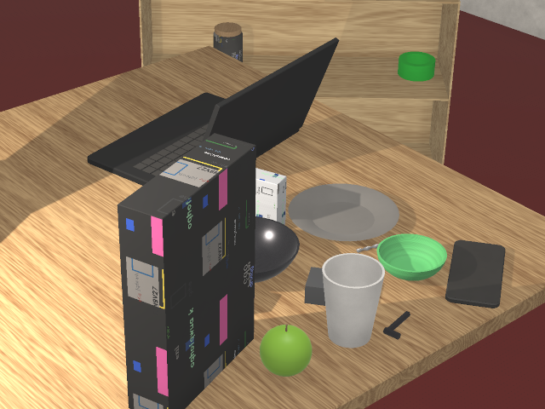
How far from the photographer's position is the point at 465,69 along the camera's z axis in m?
4.372

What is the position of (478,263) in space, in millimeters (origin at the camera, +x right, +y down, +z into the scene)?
(289, 83, 1709)

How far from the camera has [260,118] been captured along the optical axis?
1.876m

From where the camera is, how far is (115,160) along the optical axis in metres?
1.939

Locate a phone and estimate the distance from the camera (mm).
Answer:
[476, 274], 1686 mm

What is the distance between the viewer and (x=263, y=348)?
148.1 centimetres

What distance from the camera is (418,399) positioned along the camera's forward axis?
9.195 feet

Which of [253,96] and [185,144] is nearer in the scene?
[253,96]

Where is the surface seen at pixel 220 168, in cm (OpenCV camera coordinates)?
(-5.8, -4.1, 136.9)

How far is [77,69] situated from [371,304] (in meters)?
2.975

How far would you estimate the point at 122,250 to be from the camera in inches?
52.23

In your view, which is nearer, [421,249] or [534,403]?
[421,249]

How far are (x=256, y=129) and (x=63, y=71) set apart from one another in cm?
253.2

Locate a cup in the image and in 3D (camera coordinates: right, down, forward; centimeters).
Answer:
[350,302], at (9.6, 12.1, 150.5)

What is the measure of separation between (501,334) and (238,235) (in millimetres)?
1716

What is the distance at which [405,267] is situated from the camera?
1.706 m

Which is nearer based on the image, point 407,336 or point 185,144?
point 407,336

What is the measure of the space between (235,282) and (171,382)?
15.1 centimetres

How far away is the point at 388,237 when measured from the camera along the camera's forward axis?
1721 mm
